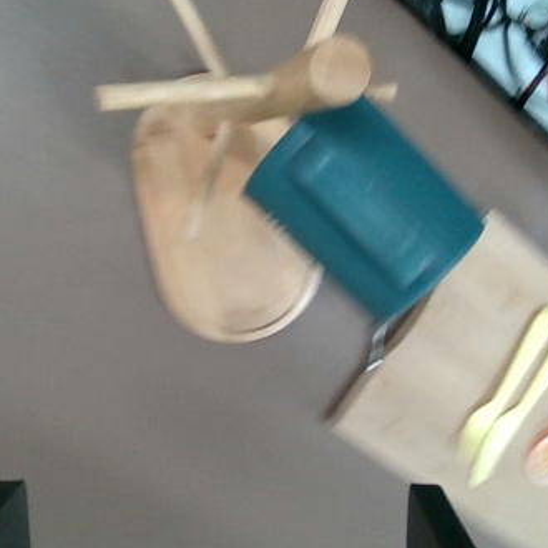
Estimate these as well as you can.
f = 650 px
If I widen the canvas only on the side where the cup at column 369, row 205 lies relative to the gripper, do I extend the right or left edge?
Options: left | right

right

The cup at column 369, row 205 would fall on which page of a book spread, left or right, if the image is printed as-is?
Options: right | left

right

